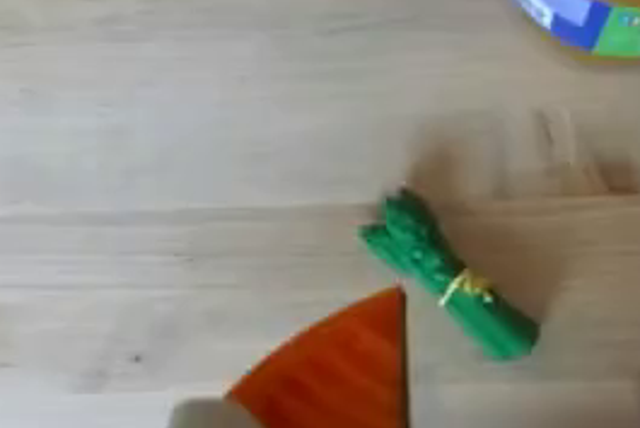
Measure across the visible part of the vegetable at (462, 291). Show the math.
Real size: about 10.3 cm
Edge pixels: (378, 207), (525, 354)
Size in pixels = sqrt((525 - 378)^2 + (354 - 207)^2) = 208 px
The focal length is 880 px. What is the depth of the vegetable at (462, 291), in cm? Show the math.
Distance from the camera = focal length * real size / size in pixels = 880 * 10.3 / 208 = 43.6 cm
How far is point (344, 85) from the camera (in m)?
0.48
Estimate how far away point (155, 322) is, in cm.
44.9
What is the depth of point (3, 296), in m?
0.46
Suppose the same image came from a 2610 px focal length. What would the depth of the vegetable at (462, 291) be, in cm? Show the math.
Distance from the camera = focal length * real size / size in pixels = 2610 * 10.3 / 208 = 129.2 cm
